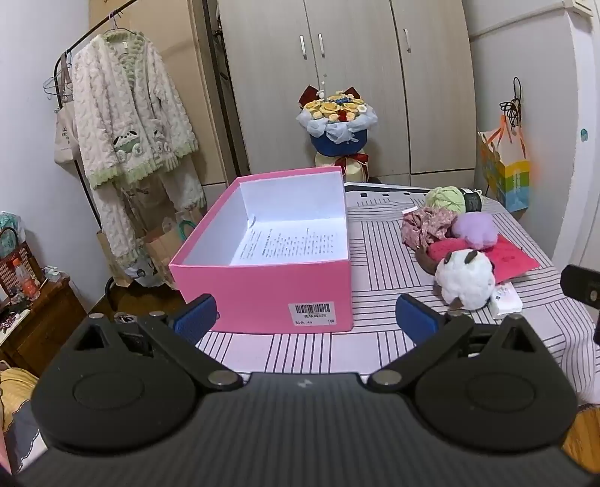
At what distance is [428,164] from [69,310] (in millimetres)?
1706

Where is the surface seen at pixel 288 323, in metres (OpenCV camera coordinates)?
(-0.018, 0.111, 0.323)

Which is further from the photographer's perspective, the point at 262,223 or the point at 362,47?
the point at 362,47

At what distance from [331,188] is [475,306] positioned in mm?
337

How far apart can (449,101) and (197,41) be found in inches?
47.10

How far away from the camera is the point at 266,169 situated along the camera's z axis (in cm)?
122.8

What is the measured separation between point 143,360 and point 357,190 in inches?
26.89

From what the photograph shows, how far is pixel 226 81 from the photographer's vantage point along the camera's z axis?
1179 mm

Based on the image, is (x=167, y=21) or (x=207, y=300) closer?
(x=207, y=300)

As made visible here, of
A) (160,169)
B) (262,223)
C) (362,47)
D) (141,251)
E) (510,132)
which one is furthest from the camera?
(141,251)

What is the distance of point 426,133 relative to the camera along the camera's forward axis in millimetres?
1103

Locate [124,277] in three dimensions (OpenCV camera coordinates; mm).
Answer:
(-1004, 261, 1332)

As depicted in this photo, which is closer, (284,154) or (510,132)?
(510,132)

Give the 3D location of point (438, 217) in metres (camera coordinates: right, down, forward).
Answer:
(0.218, -0.021, 0.414)

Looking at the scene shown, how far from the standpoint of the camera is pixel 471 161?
3.749ft

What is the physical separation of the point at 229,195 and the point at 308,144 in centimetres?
74.3

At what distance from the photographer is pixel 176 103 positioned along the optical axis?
107.8 centimetres

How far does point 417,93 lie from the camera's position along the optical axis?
1023 millimetres

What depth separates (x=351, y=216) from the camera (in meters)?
0.581

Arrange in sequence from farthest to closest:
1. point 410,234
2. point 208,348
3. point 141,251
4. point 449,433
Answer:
point 141,251
point 410,234
point 208,348
point 449,433

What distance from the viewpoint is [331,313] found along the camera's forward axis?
306mm

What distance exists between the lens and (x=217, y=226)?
1.464 feet

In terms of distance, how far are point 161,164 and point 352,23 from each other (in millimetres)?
986
